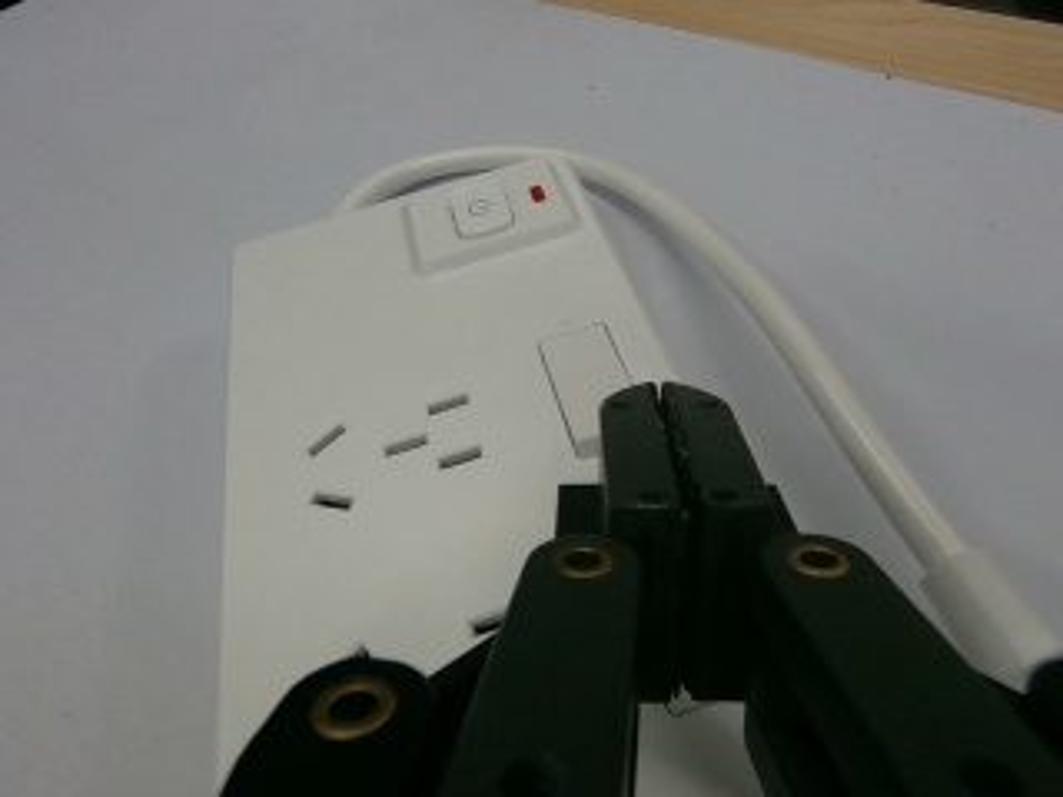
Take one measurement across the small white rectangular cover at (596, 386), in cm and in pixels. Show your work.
Real size ≈ 1.5 cm
Endpoints: (555, 401), (631, 375)
Size in pixels = √((631 - 555)² + (401 - 375)²) = 80 px
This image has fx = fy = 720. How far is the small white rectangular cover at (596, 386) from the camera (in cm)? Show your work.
Distance = focal length · real size / size in pixels = 720 · 1.5 / 80 = 13.5 cm
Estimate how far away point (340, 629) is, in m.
0.110
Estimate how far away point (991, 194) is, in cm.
18.9
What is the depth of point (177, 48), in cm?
31.0
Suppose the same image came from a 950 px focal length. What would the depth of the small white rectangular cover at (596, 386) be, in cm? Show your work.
Distance = focal length · real size / size in pixels = 950 · 1.5 / 80 = 17.8 cm
